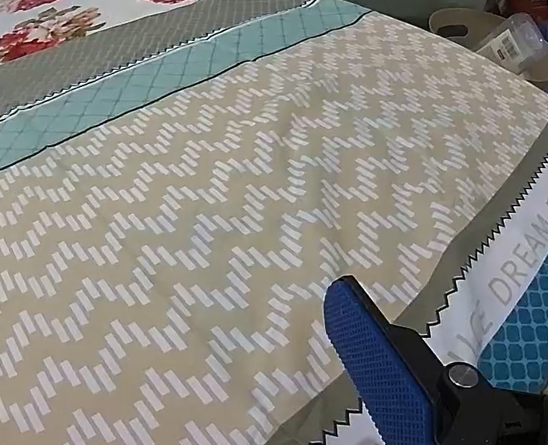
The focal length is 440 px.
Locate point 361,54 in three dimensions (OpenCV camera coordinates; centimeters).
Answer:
(10.4, -17.9, 46.2)

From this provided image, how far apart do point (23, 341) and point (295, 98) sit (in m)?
0.283

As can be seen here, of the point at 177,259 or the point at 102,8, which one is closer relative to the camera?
the point at 177,259

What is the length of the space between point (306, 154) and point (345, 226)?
71mm

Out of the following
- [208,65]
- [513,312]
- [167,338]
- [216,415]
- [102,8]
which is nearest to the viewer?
[216,415]

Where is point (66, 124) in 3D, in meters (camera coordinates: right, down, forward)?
(-0.181, -0.085, 0.351)

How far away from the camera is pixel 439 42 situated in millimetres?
489

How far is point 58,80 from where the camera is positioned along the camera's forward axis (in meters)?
0.417

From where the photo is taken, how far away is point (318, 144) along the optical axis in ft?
1.115

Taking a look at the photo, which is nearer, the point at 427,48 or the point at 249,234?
the point at 249,234

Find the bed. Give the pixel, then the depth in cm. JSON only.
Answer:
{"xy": [162, 185], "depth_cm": 30.1}

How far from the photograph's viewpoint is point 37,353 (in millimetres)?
203

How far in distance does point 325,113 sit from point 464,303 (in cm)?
20.5

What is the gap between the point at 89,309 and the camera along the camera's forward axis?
0.227 m

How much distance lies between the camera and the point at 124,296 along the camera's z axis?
0.773ft

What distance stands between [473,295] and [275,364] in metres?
0.123

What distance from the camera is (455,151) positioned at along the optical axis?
0.343 m

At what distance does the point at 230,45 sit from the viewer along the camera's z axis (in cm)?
47.0
